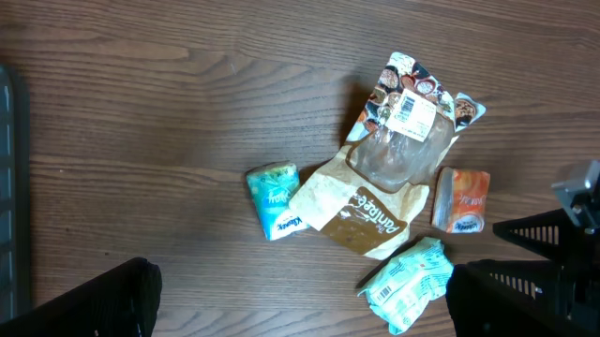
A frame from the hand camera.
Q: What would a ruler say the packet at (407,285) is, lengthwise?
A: 10.7 centimeters
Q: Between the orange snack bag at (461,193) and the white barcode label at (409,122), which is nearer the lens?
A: the white barcode label
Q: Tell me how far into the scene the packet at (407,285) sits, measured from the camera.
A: 35.9 centimeters
